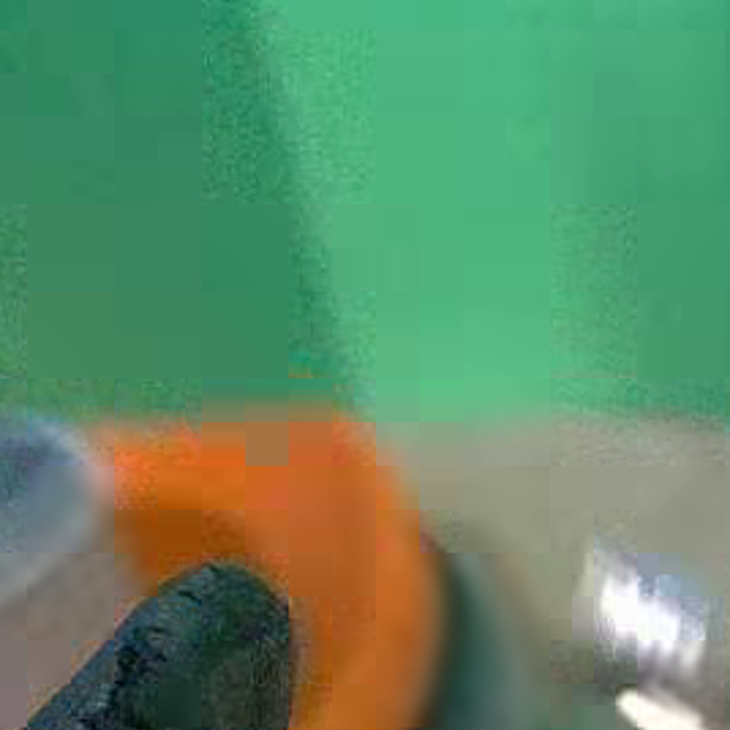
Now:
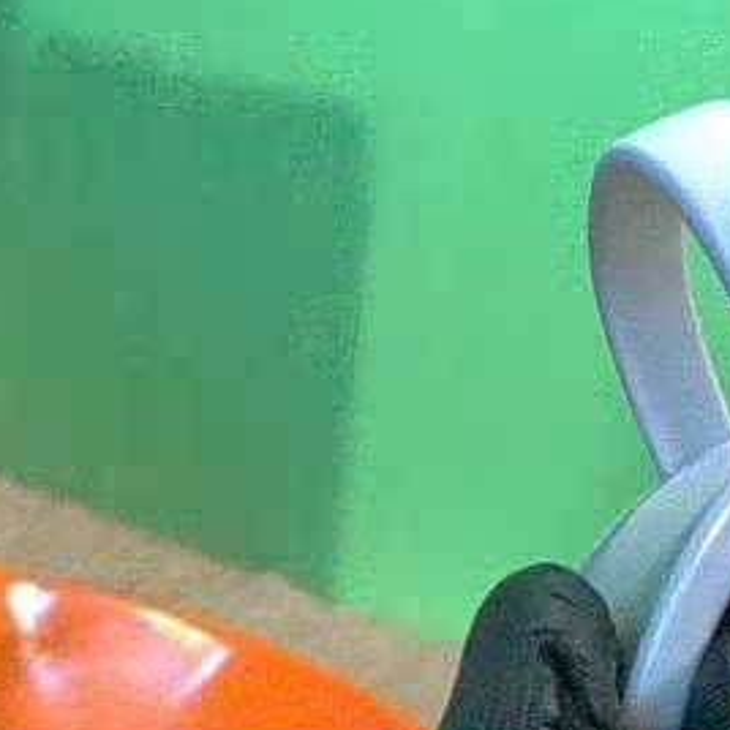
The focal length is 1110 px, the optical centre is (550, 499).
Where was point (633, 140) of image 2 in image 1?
moved
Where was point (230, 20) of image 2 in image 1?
out of view
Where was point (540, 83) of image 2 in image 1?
out of view
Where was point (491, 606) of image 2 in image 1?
on the gripper
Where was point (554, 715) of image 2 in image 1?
on the gripper
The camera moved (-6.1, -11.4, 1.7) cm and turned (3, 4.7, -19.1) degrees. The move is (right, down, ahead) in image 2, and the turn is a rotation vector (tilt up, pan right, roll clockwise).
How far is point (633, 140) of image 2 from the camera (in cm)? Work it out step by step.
In image 1: it moved, so can't triangulate
Depth by eye ≈ 10.2 cm
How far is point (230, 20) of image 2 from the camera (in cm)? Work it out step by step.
In image 1: out of view, so can't triangulate
Depth by eye ≈ 33.2 cm
